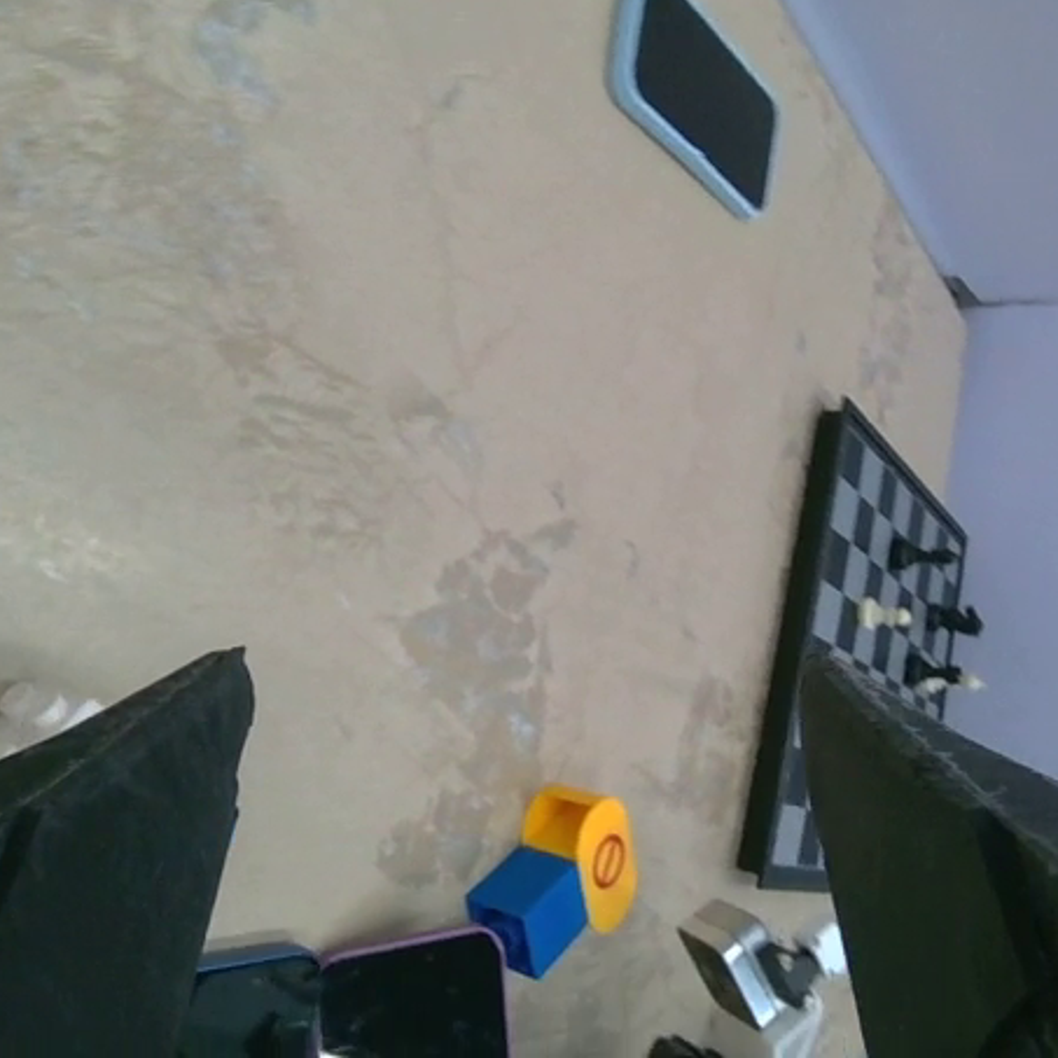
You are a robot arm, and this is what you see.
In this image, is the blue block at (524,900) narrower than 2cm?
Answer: nope
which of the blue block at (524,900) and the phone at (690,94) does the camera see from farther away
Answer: the phone
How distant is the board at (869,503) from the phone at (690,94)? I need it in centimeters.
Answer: 32.4cm
